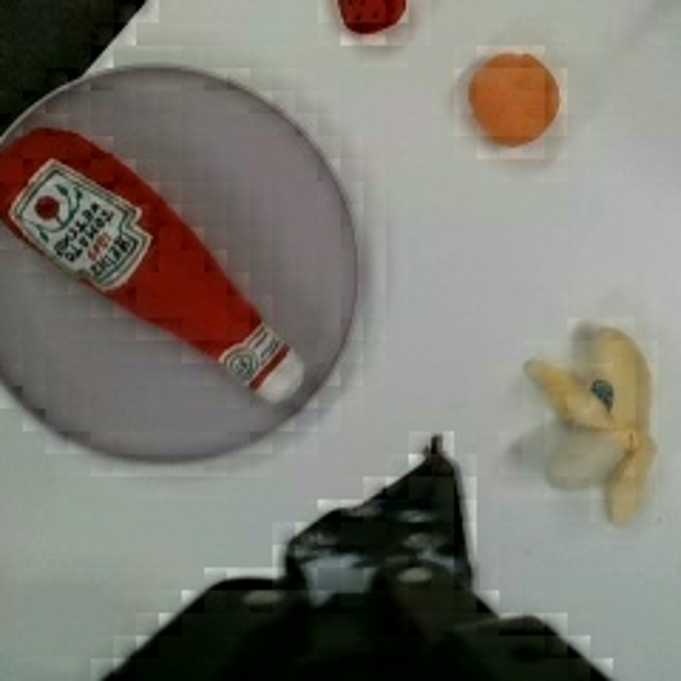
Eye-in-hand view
Query: Where in the image do you see the red ketchup bottle, and how far from the camera (in inches)? (Use "None" if it's out of view.)
Result: [137, 262], 20.7 in
Query: Locate the banana with one point. (Use "None" if it's out of view.)
Result: [597, 418]
Query: Find the round orange fruit and give the pixel. (Use "None" if it's out of view.)
Result: [515, 97]
